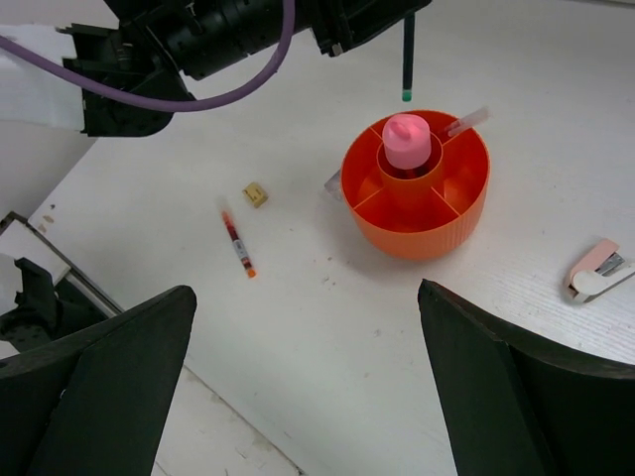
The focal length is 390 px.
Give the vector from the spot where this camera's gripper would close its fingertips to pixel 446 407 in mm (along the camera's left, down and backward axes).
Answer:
(-44, 31, 31)

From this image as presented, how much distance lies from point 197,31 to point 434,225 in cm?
28.3

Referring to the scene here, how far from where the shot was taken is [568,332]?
1.242 feet

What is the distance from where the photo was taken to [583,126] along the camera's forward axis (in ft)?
1.506

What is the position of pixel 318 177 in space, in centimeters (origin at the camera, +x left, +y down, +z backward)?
(0.1, -8.8, -53.9)

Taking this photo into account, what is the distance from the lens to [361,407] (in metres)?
0.405

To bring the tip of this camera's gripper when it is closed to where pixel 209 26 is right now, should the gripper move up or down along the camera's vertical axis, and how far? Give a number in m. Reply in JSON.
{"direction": "up", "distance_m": 0.174}

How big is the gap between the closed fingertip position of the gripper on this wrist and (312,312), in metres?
0.320

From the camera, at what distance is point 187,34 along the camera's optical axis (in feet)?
0.920

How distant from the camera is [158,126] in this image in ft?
1.043

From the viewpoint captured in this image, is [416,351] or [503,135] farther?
[503,135]

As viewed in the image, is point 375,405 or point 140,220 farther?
point 140,220

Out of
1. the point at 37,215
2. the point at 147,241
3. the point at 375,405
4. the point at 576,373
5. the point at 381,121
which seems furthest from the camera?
the point at 37,215

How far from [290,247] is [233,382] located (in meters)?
0.176

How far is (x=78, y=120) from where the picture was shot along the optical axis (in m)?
0.286

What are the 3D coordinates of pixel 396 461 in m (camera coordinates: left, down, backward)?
(-0.074, 0.214, -0.376)

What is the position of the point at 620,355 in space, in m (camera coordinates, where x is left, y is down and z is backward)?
(-0.279, 0.106, -0.359)

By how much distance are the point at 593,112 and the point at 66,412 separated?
0.571m

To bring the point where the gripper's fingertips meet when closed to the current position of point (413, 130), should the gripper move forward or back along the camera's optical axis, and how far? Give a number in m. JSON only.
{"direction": "forward", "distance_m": 0.187}

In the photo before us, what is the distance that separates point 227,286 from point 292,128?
25.4cm

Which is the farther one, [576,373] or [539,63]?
[539,63]

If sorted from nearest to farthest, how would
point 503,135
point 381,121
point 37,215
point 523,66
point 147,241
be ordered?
point 381,121 → point 503,135 → point 523,66 → point 147,241 → point 37,215

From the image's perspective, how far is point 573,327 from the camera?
37.9cm

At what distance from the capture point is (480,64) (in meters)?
0.539

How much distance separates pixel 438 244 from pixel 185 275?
1.111ft

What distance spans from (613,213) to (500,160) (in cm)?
13.1

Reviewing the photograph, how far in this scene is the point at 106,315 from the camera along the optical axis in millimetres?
547
